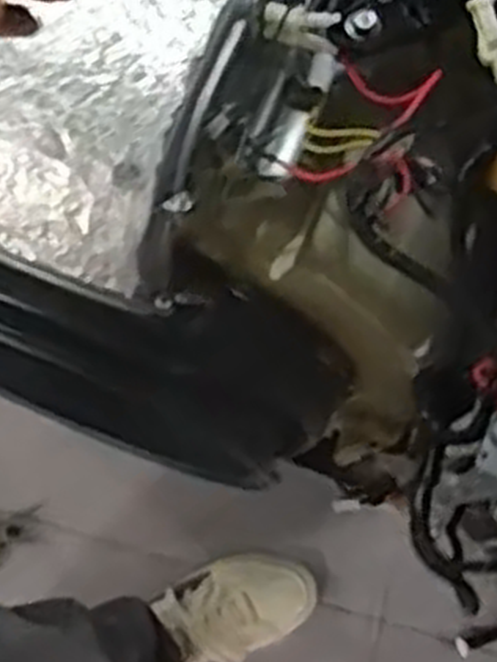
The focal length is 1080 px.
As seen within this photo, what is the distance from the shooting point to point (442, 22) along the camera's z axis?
1.984ft

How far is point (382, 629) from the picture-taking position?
1.279 metres

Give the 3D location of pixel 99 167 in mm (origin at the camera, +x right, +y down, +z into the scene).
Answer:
(-75, -83, 542)

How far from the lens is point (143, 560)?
1.313 metres

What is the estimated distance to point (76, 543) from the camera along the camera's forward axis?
1.314 meters

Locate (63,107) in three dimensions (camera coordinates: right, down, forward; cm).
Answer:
(-9.3, -11.2, 53.8)

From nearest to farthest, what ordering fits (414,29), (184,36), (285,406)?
(184,36), (414,29), (285,406)

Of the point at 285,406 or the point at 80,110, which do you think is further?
the point at 285,406

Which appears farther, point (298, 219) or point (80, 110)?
point (298, 219)

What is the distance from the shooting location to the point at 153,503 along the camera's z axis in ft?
4.282

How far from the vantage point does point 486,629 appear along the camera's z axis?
1.269m

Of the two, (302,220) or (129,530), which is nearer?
(302,220)

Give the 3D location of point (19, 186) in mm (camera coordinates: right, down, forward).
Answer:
(-120, -76, 564)

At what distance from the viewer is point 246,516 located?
4.259 feet

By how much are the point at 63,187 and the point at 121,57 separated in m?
0.074

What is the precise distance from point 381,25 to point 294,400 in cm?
28.6

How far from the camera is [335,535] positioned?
1289 mm

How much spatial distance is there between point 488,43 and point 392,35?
8.0 centimetres

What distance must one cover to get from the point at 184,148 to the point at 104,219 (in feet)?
0.184

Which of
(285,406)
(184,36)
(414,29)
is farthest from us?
(285,406)

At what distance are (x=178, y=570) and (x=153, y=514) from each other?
0.071m

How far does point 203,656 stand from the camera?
1.204m

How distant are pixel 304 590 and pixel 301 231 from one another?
0.737 meters
